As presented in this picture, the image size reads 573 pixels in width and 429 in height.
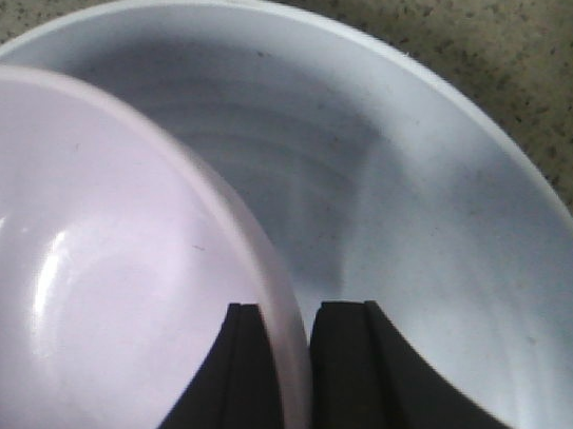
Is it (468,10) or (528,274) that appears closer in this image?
(528,274)

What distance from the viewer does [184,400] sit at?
77 mm

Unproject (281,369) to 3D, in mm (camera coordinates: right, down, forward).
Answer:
(-1, 24, 83)

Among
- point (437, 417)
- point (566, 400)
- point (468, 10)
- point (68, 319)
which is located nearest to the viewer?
point (437, 417)

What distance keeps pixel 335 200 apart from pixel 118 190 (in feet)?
0.188

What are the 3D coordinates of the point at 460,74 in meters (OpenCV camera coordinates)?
(0.047, -0.038, 0.140)

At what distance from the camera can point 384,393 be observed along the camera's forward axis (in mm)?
80

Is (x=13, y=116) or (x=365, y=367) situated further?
(x=13, y=116)

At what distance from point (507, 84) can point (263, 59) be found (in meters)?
0.064

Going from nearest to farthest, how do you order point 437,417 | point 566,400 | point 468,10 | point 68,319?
point 437,417 → point 566,400 → point 468,10 → point 68,319

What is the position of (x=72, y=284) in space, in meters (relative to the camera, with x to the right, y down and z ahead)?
(-0.065, 0.021, 0.162)

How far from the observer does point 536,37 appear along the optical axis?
0.136 meters

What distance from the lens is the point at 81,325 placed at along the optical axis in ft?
0.534

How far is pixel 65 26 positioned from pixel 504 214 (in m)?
0.121

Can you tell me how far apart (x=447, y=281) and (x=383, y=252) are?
18 millimetres

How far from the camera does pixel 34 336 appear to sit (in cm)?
16.4

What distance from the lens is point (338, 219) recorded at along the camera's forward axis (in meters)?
0.142

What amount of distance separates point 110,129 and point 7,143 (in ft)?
0.095

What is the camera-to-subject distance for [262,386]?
80 millimetres

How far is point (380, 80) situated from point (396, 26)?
34 mm

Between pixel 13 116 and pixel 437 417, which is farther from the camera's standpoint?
pixel 13 116

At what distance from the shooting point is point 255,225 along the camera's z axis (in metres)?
0.099

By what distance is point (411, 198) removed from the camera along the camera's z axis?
132 millimetres
